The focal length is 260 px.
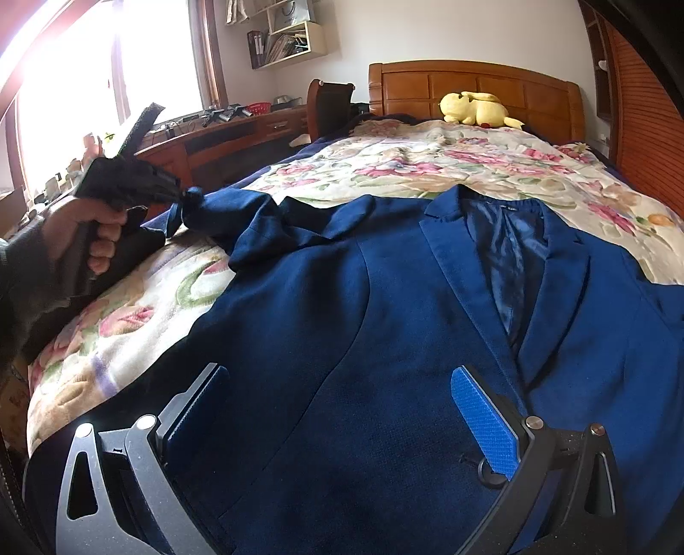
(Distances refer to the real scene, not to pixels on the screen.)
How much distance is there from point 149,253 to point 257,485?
45.0 cm

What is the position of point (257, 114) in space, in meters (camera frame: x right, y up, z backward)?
(-0.542, 1.157, -1.379)

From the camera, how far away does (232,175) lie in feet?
4.075

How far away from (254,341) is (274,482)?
95mm

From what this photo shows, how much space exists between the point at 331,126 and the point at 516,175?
0.965m

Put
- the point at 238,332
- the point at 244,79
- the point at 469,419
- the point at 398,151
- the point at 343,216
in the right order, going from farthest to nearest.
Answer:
the point at 244,79
the point at 398,151
the point at 343,216
the point at 238,332
the point at 469,419

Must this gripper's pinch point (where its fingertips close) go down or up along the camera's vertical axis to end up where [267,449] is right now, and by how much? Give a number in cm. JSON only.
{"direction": "down", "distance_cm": 4.4}

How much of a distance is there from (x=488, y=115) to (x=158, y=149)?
1.548 meters

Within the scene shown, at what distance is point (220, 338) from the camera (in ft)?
0.565

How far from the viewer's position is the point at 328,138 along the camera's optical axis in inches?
42.09

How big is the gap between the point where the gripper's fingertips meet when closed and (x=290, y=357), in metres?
0.039

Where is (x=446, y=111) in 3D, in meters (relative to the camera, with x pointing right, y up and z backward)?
(0.560, 0.946, -1.066)

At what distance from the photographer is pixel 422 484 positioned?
0.291 feet

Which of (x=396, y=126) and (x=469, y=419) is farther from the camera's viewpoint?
(x=396, y=126)

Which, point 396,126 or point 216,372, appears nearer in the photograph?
point 216,372

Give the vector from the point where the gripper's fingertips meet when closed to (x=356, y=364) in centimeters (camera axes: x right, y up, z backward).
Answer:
(0.8, -0.7, -2.0)

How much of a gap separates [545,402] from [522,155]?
1031 mm

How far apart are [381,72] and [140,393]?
192.7cm

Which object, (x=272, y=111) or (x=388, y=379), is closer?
(x=388, y=379)

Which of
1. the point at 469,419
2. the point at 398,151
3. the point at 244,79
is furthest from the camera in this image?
the point at 244,79

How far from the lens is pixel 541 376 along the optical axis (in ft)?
0.418

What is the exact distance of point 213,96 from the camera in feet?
4.130

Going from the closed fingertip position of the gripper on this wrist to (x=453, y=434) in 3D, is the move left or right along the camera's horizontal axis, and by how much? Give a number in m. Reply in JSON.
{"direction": "right", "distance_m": 0.054}

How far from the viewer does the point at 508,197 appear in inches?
14.56

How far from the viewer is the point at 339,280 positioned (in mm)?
210

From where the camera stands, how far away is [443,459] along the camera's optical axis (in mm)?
97

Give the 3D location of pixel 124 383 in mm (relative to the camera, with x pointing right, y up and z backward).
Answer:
(-183, -79, -156)
